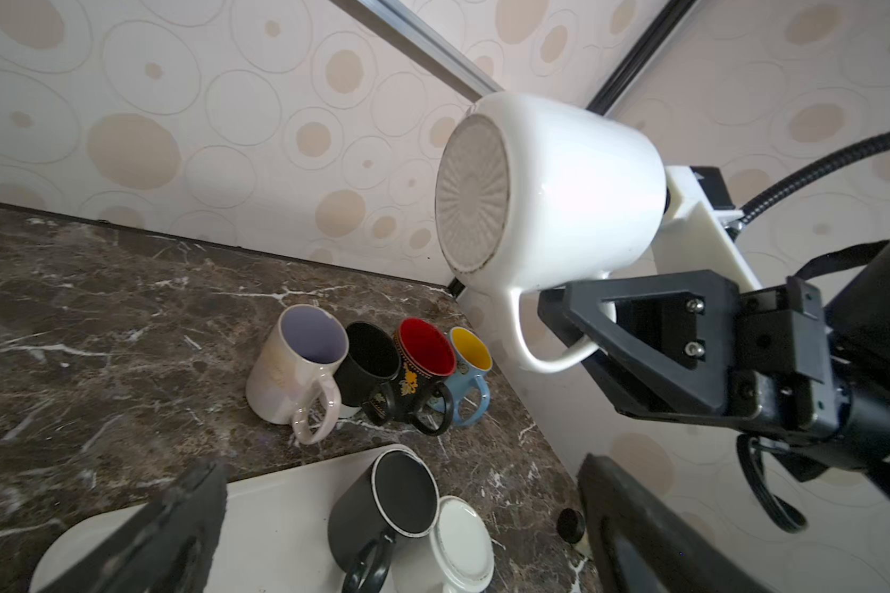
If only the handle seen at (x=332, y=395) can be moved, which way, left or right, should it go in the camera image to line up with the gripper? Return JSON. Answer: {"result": "right"}
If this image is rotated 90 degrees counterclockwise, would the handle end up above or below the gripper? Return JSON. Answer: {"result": "below"}
